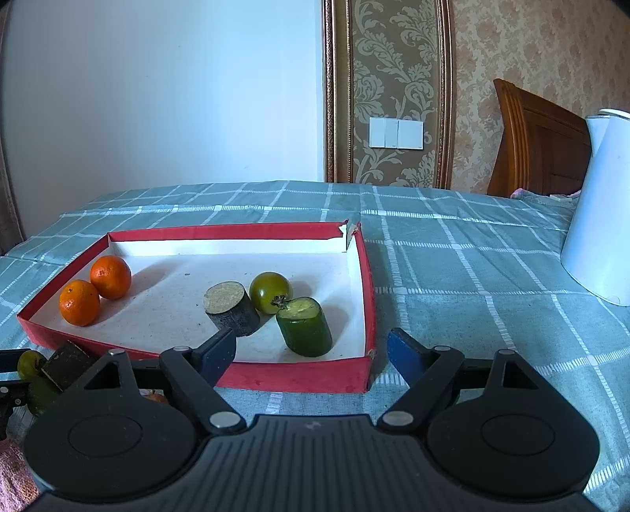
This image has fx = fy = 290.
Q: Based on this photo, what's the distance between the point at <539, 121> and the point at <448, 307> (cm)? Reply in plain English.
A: Roughly 105.2 cm in a straight line.
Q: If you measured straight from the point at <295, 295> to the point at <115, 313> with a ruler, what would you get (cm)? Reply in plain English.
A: I get 17.3 cm.
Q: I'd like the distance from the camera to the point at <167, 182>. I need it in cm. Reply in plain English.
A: 81.9 cm from the camera.
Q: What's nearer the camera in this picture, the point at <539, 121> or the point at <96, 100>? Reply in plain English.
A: I'd say the point at <96, 100>.
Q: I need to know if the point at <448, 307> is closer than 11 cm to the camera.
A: Nope.
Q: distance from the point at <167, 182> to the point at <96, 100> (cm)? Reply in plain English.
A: About 39.8 cm apart.
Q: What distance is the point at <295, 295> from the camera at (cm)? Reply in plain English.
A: It's roughly 25.8 cm from the lens.
